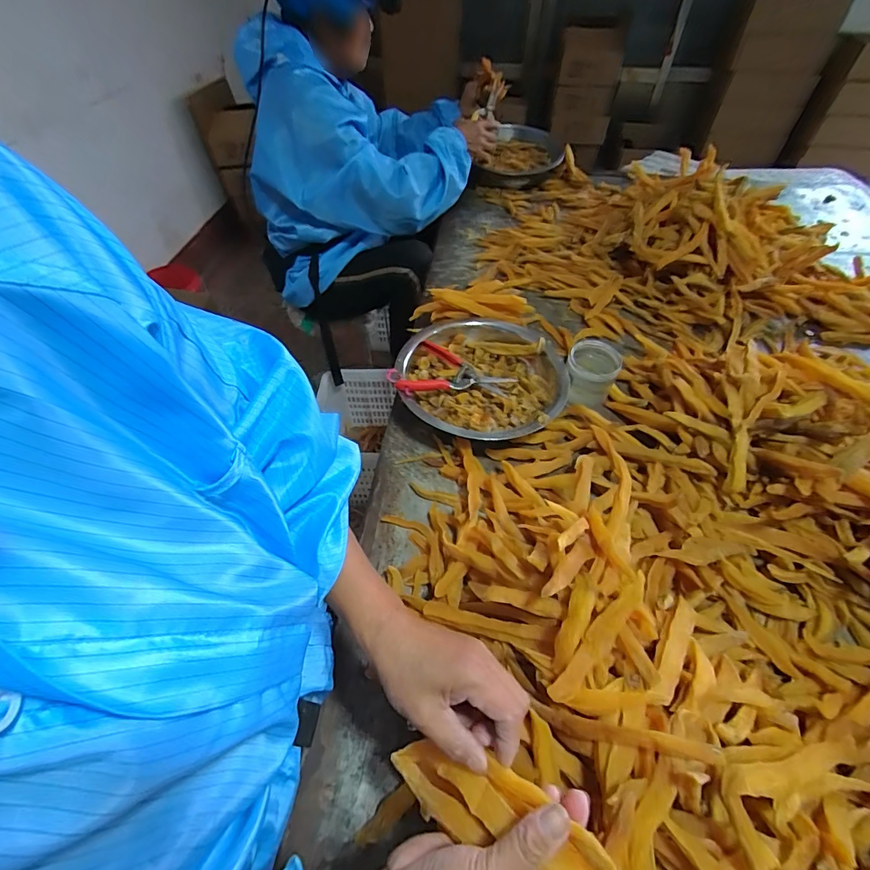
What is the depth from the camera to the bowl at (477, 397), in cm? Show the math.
Edges: (392, 376), (569, 376)
Actual span across the view ≈ 29.7 cm
Span in pixels = 569 − 392 = 177 px
Focal length ≈ 430 px
Depth = focal length × actual span ÷ span in pixels = 430 × 29.7 ÷ 177 = 72.2 cm
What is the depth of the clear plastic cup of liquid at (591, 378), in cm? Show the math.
Edges: (595, 338), (595, 410)
Actual span across the view ≈ 12.1 cm
Span in pixels = 410 − 338 = 72 px
Depth = focal length × actual span ÷ span in pixels = 430 × 12.1 ÷ 72 = 72.3 cm
